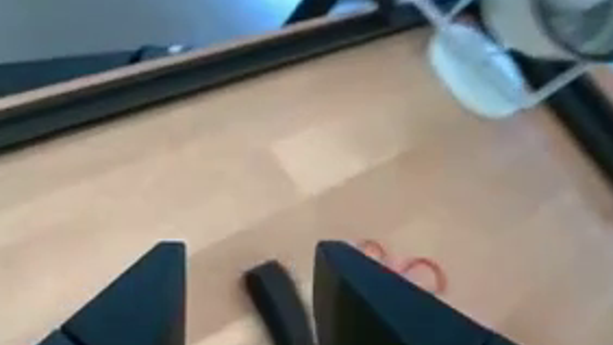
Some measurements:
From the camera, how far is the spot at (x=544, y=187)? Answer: 66.6cm or so.
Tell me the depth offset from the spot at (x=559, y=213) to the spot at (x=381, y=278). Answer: Around -56.4cm, I think.
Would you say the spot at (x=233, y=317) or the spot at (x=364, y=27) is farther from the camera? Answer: Farther: the spot at (x=364, y=27)
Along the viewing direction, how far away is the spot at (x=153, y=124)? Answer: Roughly 45.5cm from the viewpoint.
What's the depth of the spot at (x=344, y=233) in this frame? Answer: 50.3cm.
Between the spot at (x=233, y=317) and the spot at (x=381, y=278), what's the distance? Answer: About 33.5cm apart.
